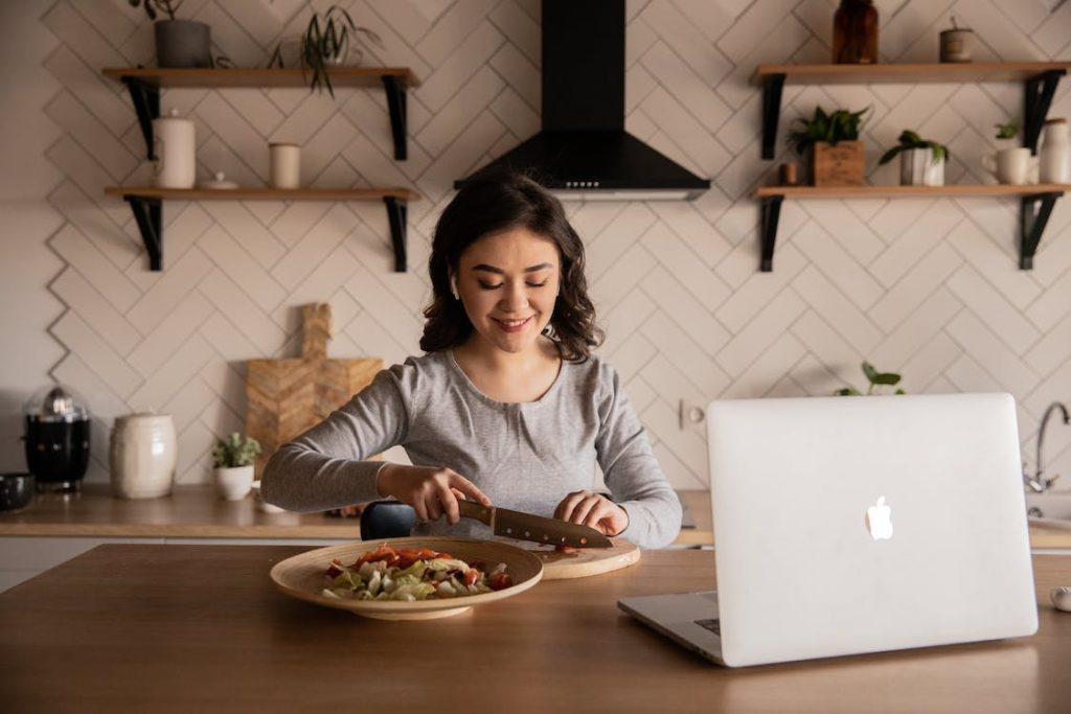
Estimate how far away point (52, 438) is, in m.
2.828
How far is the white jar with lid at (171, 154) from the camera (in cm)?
279.5
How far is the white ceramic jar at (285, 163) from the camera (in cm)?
280.7
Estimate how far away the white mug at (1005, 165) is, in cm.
274.2
